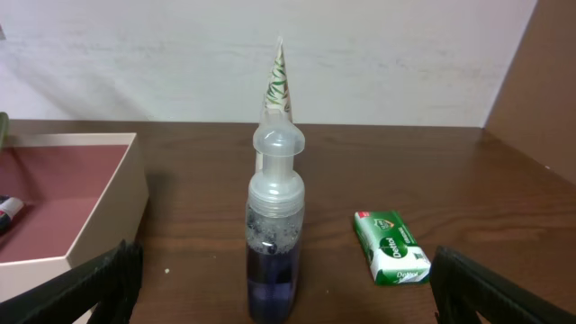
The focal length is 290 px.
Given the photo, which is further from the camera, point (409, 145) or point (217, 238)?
point (409, 145)

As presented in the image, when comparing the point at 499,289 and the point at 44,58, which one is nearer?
the point at 499,289

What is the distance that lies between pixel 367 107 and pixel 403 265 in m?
0.412

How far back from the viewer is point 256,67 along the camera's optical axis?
1.822 feet

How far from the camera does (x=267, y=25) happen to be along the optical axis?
51.9 centimetres

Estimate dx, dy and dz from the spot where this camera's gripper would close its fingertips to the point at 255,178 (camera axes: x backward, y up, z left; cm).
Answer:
(-9.7, 2.3, 2.0)

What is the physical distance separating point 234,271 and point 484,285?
256mm

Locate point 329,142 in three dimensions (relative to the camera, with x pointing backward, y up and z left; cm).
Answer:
(-56.0, 3.5, -8.5)

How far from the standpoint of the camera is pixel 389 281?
281 mm

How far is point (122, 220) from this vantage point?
271 mm

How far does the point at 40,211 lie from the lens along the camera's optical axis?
34.6 cm

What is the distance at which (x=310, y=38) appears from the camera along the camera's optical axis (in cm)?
53.7

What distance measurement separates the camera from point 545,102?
53.6cm

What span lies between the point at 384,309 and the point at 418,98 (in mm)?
491

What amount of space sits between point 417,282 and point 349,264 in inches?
2.68

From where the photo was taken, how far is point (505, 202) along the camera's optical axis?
1.402ft

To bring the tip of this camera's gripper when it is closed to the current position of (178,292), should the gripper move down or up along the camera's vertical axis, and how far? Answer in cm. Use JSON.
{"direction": "down", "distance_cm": 8.7}

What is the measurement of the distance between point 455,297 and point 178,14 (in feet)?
1.810

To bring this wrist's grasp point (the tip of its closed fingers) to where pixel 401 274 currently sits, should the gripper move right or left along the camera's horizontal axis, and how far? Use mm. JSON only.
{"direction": "right", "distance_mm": 111}

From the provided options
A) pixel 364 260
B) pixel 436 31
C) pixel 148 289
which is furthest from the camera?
pixel 436 31

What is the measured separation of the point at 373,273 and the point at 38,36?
0.631m

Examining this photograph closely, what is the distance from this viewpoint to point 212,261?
302 mm

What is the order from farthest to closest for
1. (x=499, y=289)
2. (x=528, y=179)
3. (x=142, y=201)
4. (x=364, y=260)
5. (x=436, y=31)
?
(x=436, y=31) → (x=528, y=179) → (x=142, y=201) → (x=364, y=260) → (x=499, y=289)

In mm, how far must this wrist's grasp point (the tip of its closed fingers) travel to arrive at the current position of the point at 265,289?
140

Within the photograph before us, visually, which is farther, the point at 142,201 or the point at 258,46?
the point at 258,46

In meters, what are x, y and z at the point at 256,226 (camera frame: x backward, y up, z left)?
(-0.196, -0.044, 0.019)

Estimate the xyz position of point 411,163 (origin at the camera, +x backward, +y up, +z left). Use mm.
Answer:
(-510, -5, -221)
